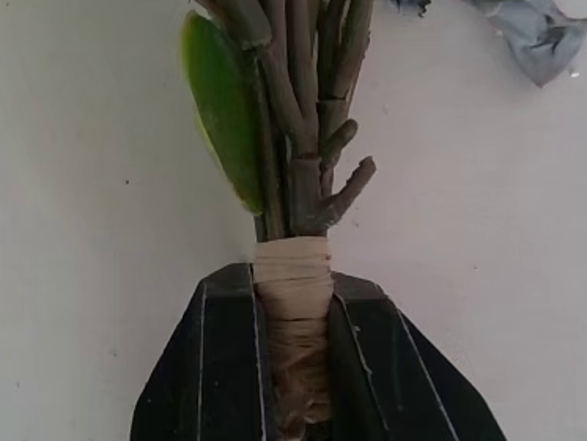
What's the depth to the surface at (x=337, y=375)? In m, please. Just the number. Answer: 0.078
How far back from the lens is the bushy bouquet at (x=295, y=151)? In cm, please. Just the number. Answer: 8.9
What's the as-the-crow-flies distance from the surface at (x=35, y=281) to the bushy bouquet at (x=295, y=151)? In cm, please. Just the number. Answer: 6.3
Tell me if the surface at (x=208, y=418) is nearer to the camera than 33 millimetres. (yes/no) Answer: No.
